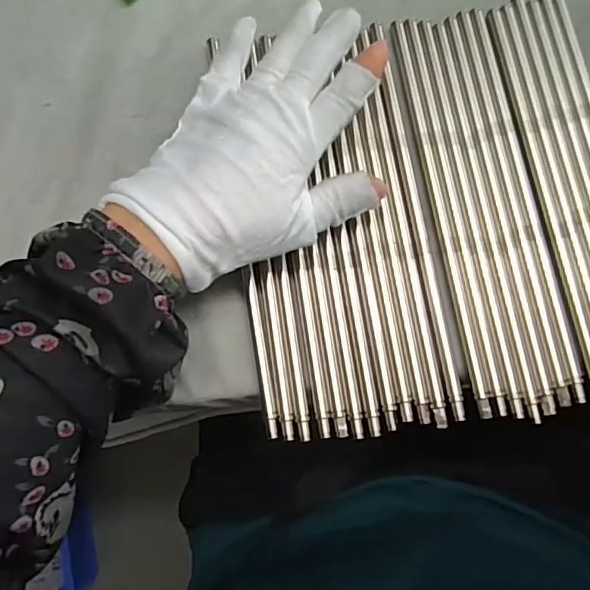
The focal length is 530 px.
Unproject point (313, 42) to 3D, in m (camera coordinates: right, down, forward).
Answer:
(0.010, -0.137, 0.275)

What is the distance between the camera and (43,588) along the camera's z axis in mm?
861

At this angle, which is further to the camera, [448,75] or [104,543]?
[104,543]

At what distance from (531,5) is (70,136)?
0.28 metres

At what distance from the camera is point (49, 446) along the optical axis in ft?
0.69

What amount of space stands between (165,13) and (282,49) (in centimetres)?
9.4

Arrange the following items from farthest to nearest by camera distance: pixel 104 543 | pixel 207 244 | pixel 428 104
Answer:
pixel 104 543, pixel 428 104, pixel 207 244

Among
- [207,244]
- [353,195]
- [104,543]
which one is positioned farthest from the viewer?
[104,543]

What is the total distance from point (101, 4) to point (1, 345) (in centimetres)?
22.9

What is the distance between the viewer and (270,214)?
0.23 meters

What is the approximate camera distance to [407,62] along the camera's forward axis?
29.8cm

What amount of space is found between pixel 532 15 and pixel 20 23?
31.3 cm

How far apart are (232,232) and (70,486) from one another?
12.6cm

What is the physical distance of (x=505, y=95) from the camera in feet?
0.95

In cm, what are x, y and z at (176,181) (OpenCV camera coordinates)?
(-5.3, -5.1, 23.2)

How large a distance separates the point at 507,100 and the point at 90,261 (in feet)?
0.78

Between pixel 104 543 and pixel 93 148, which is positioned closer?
pixel 93 148

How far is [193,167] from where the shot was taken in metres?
0.24

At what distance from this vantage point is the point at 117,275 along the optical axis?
0.21m

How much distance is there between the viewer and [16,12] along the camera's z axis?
12.46 inches

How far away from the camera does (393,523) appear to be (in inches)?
12.98

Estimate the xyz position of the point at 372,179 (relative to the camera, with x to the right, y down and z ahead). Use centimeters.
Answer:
(3.8, -5.7, 25.3)

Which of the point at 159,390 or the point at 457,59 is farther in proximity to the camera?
the point at 457,59
